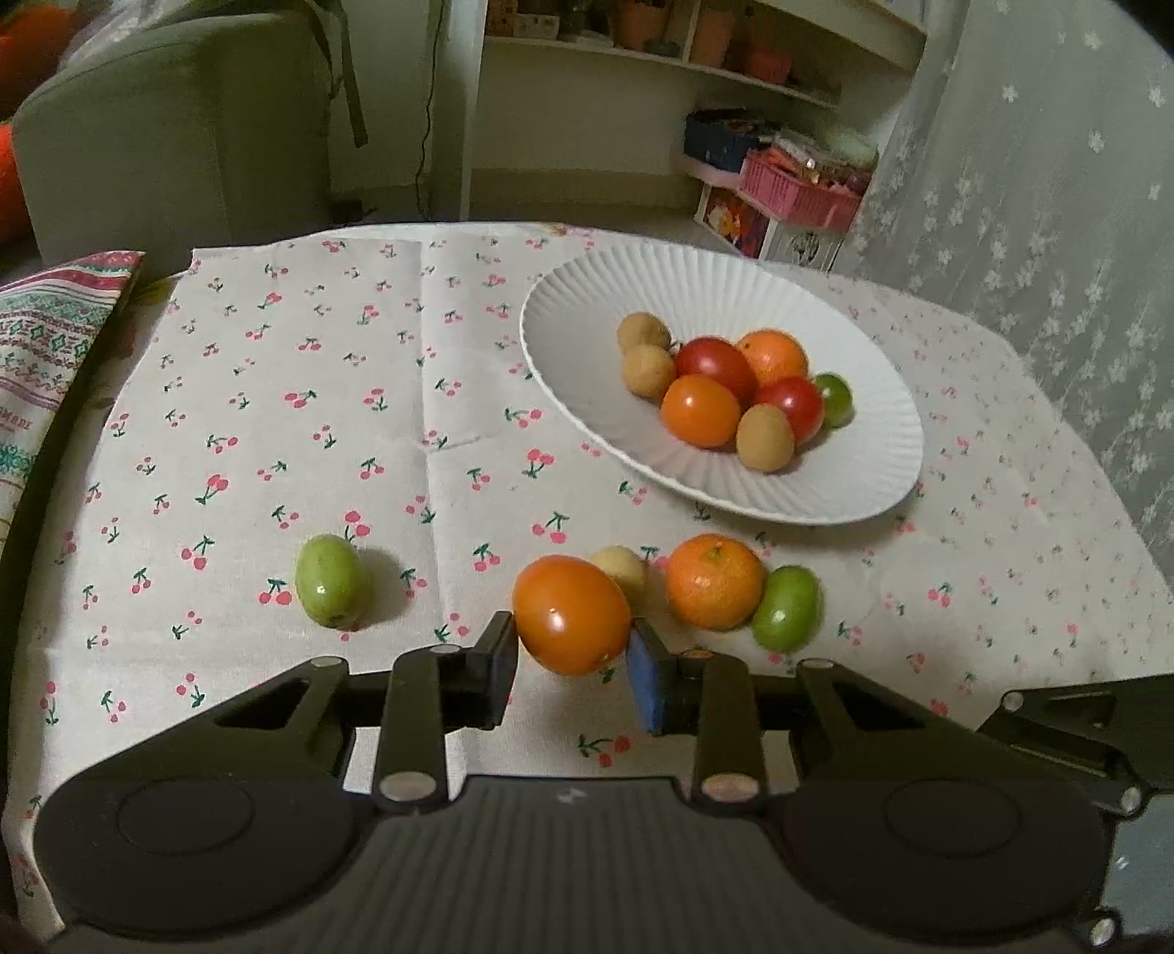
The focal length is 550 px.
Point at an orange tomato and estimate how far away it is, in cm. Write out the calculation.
Location: (571, 615)
Edges: (523, 569), (614, 660)
Apparent span = sqrt((614 - 523)^2 + (660 - 569)^2) = 129 px
Physical span ≈ 3.5 cm
Distance from the camera = focal length * physical span / apparent span = 550 * 3.5 / 129 = 14.9 cm
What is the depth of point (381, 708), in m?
0.091
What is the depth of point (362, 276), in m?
0.322
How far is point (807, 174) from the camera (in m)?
0.939
